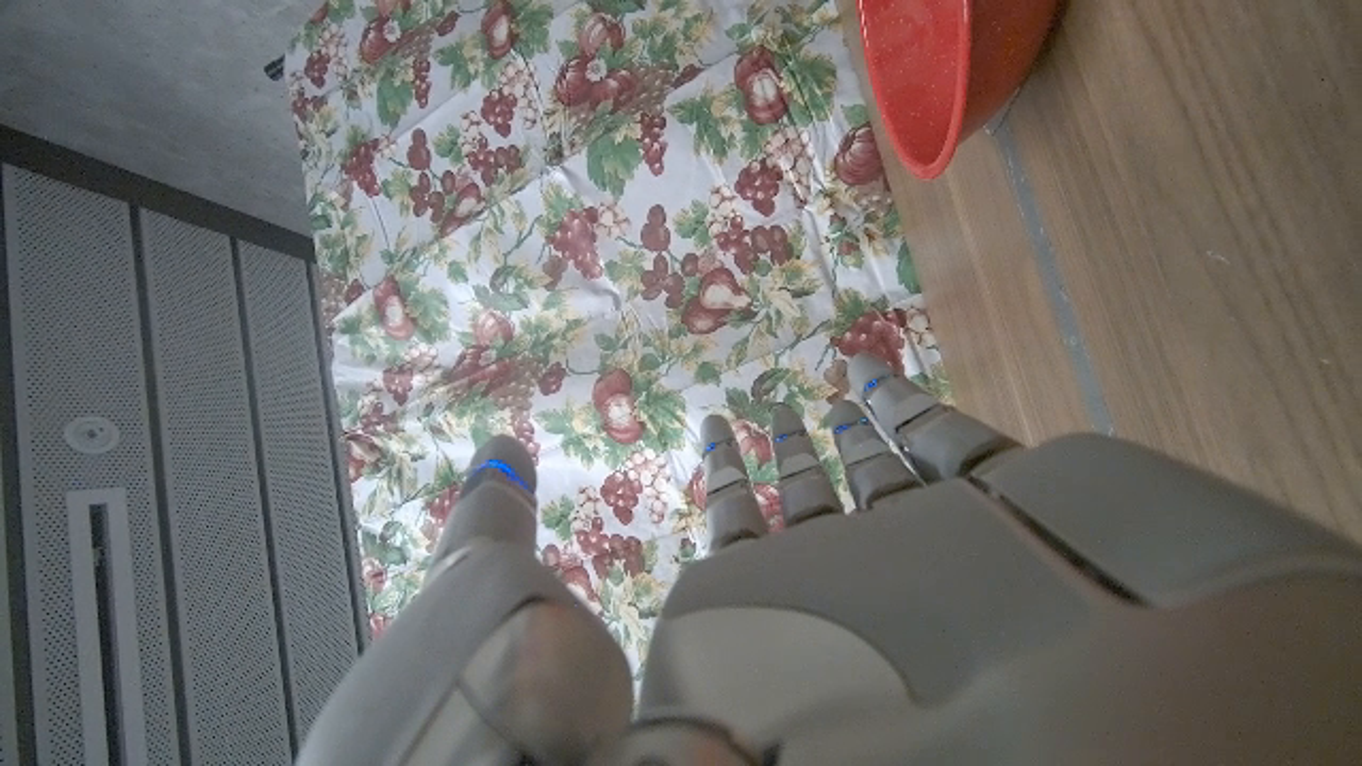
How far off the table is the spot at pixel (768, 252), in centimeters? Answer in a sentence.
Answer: Measured up from the table, the spot at pixel (768, 252) is at 15.1 centimetres.
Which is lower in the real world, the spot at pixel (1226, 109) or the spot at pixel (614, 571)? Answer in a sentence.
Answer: The one that's lower is the spot at pixel (1226, 109).
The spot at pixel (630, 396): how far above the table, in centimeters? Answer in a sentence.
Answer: Measured up from the table, the spot at pixel (630, 396) is at 35.6 centimetres.
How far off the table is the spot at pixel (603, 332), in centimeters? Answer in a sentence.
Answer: The spot at pixel (603, 332) is 38.9 centimetres above the table.
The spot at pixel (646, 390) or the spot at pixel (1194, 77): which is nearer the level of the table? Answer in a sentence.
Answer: The one that's lower is the spot at pixel (1194, 77).
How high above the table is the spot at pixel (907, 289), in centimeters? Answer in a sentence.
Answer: The spot at pixel (907, 289) is 1.5 centimetres above the table.
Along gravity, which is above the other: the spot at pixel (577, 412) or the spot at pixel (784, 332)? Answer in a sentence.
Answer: The one that's higher is the spot at pixel (577, 412).
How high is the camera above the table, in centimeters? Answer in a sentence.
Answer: The lens's height over the table is 13.8 centimetres.
